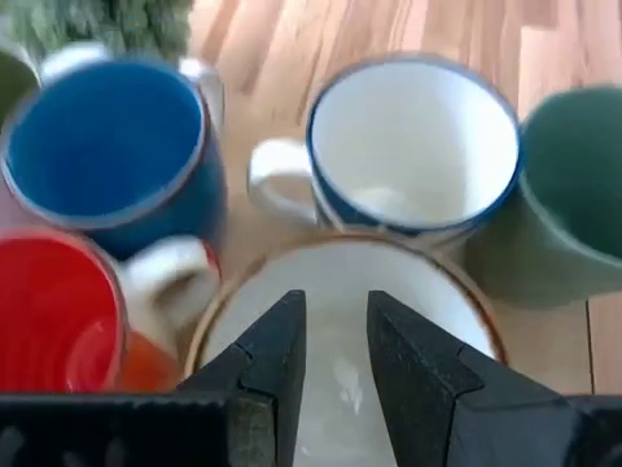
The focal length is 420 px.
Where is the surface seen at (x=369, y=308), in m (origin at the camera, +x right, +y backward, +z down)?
(0.014, -0.099, 0.018)

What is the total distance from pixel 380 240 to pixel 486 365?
7.7 centimetres

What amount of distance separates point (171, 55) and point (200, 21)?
0.12 m

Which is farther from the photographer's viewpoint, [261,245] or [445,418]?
[261,245]

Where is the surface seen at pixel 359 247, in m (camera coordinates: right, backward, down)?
(0.016, -0.143, 0.005)

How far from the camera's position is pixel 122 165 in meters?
0.22

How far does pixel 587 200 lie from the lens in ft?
0.72

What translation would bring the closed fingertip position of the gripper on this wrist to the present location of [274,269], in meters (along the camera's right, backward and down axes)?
(-0.020, -0.030, -0.008)

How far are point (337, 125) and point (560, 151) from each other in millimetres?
118

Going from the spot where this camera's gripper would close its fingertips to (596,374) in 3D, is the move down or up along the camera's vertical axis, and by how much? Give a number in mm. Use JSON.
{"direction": "down", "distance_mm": 72}

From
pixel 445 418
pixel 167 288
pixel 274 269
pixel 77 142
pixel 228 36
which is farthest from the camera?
pixel 228 36

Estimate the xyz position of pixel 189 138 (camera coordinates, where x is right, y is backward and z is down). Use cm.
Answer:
(-5.9, -20.2, -4.6)

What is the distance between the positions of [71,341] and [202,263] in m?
0.10

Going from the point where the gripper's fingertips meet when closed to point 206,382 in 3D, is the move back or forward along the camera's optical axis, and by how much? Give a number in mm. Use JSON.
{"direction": "back", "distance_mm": 49}

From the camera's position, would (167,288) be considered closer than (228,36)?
Yes

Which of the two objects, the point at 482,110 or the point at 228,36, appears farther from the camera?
the point at 228,36

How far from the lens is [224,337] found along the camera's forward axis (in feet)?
0.43

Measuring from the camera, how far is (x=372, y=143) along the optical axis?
0.18 m

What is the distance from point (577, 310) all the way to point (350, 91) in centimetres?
23.2

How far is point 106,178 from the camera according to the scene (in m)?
0.21

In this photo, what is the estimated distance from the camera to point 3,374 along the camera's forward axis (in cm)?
17.9

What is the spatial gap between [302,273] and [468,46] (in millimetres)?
335

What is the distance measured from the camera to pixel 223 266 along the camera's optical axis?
0.840 feet

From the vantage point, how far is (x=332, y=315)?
0.504 ft

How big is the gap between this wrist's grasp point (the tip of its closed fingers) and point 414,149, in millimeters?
100

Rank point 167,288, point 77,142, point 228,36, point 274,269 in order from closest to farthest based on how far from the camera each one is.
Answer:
point 274,269, point 167,288, point 77,142, point 228,36

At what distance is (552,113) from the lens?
19.3 centimetres
